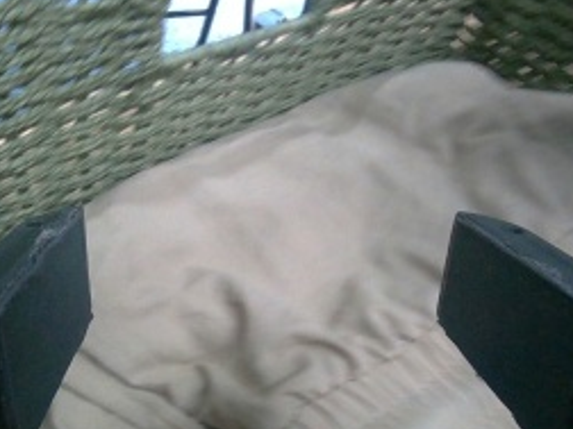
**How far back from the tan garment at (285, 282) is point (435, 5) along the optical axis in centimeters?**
10.8 cm.

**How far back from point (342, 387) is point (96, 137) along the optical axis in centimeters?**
4.1 cm.

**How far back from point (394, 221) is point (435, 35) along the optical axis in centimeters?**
11.5 cm.

